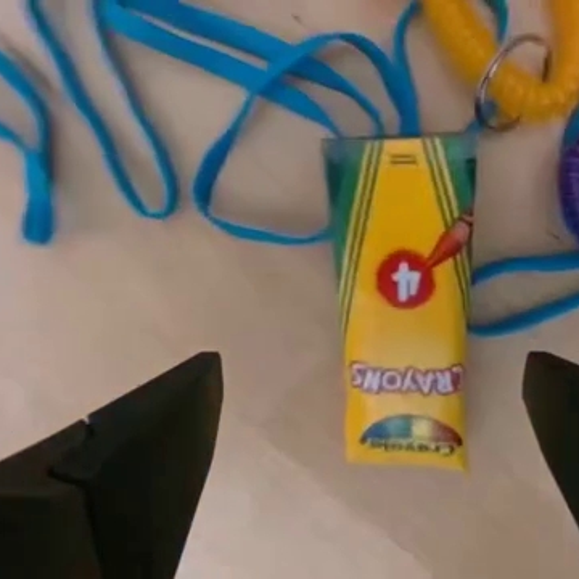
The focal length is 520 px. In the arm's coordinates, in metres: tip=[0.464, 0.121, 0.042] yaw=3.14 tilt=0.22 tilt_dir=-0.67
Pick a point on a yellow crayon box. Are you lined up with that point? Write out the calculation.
Yellow crayon box: at (406, 298)
Going straight down, the gripper lands at: (391, 334)
Offset right in the image ≈ 0.004 m
Offset up in the image ≈ 0.010 m
Image right, in the arm's axes = (cos(yaw), sin(yaw)) = (cos(3.14), sin(3.14)) = (-1.000, 0.002)
Image up, in the arm's axes = (-sin(yaw), cos(yaw)) = (-0.002, -1.000)
Move = offset right × image right + offset up × image up = 0.004 × (-1.000, 0.002) + 0.010 × (-0.002, -1.000) = (-0.004, -0.010) m
New position = tip + move = (0.464, 0.121) + (-0.004, -0.010) = (0.460, 0.111) m
Length of the move = √((-0.004)² + (-0.010)²) = 0.011 m
Lined up (within 0.02 m)? 0.011 < 0.02, so yes
